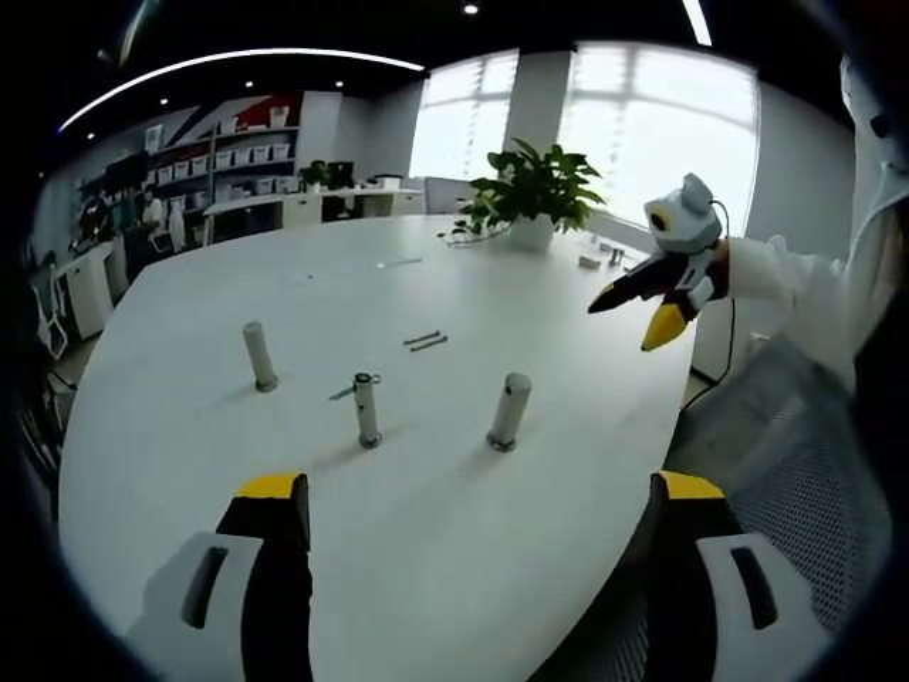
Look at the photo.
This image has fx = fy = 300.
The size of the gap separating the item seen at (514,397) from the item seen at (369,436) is 0.083 m.
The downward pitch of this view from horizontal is 31°.
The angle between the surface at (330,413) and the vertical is 90°.
